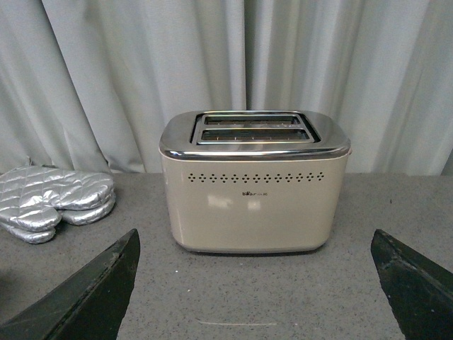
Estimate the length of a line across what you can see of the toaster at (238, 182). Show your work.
True size ≈ 23.5 cm
Opposite edges: (164, 182), (342, 182)
Apparent size = 342 − 164 = 178 px
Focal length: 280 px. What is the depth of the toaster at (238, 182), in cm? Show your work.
Depth = focal length × true size / apparent size = 280 × 23.5 / 178 = 37.0 cm
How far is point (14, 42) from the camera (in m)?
0.497
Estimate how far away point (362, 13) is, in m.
0.534
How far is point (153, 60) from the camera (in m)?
0.512
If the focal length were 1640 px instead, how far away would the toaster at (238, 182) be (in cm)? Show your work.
Depth = focal length × true size / apparent size = 1640 × 23.5 / 178 = 216.5 cm
